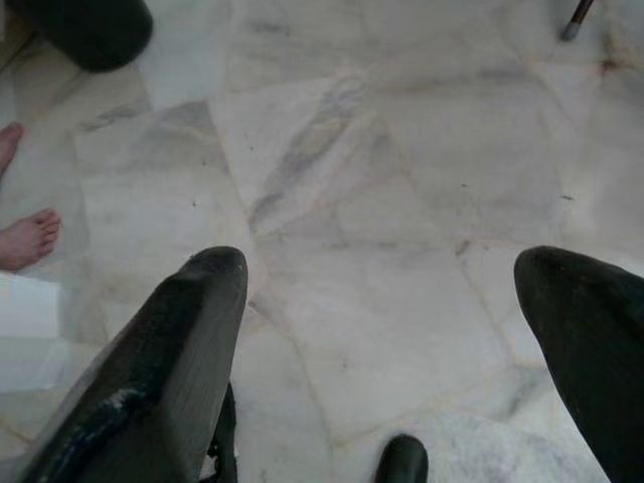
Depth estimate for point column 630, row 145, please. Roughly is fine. 81 centimeters
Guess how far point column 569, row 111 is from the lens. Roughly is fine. 84 centimeters
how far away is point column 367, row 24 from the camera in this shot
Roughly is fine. 94 centimeters
